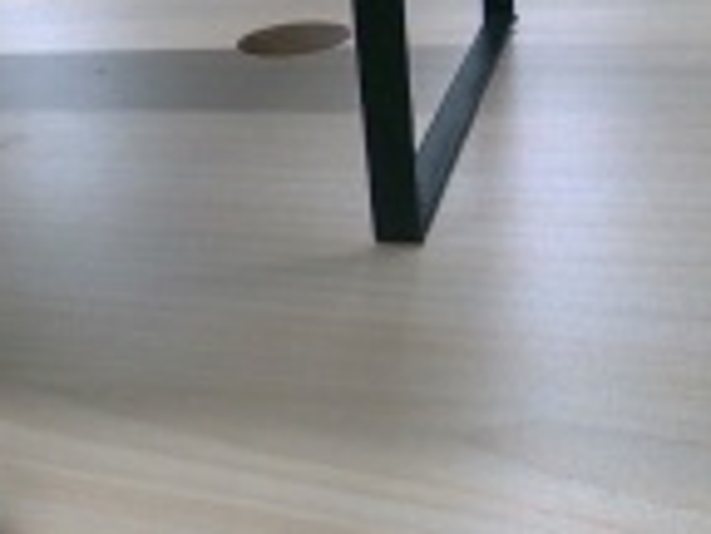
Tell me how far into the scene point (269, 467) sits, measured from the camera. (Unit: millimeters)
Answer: Approximately 253 mm
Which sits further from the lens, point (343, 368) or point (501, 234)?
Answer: Point (501, 234)
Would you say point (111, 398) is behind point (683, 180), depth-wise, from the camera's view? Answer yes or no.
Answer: No
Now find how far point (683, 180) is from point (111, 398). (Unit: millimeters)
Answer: Approximately 207 mm
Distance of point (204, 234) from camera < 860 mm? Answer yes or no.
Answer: Yes
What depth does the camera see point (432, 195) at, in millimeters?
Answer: Approximately 370 mm
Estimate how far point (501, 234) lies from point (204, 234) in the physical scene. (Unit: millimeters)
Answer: Approximately 96 mm
